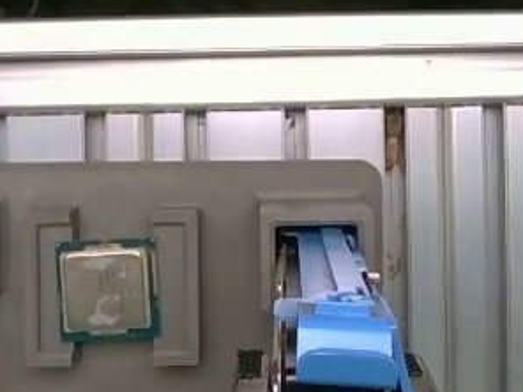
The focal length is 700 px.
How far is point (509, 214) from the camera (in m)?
0.284
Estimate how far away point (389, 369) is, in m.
0.129
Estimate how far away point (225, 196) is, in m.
0.270
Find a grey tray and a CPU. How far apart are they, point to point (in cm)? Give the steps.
Grey tray: at (207, 209), depth: about 26.9 cm
CPU: at (106, 292), depth: about 25.8 cm
Difference across the image: about 4.6 cm
Depth difference = 26.9 - 25.8 = 1.1 cm
Distance = sqrt(difference across the image^2 + depth difference^2) = sqrt(4.6^2 + 1.1^2) = 4.7 cm
